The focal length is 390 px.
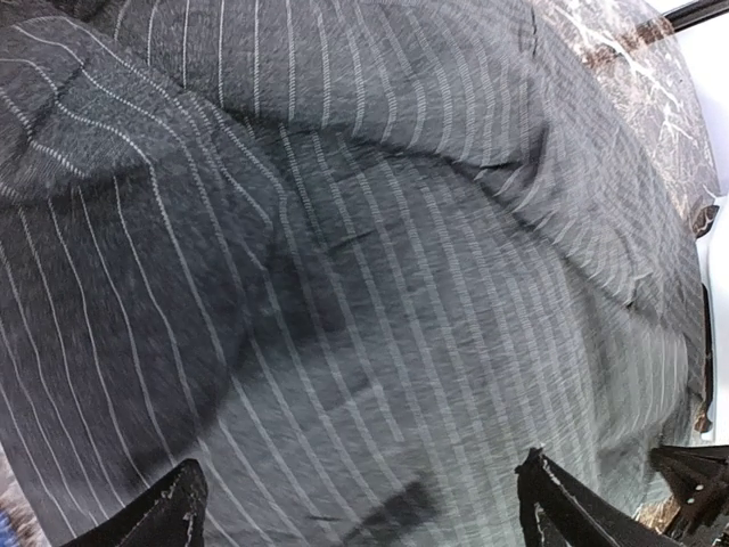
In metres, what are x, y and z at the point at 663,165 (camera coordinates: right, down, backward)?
(0.303, -0.107, -0.290)

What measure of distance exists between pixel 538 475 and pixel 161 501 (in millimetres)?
88

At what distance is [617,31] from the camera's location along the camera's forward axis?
280 mm

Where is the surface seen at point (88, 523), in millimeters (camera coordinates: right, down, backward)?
(-96, 90, -98)

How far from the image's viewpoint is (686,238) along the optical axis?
30.8 centimetres

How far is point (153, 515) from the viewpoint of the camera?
64mm

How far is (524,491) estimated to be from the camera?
0.09 m

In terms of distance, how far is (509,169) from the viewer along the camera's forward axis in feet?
0.53

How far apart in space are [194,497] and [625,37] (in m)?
0.49

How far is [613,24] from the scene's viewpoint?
277mm

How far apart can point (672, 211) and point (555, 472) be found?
355 millimetres

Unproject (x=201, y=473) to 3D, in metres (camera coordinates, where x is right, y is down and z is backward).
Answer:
(-0.042, 0.054, -0.091)

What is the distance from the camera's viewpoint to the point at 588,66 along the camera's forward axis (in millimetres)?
241

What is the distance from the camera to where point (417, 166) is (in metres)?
0.15

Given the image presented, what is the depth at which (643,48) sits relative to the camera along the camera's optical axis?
0.30 m
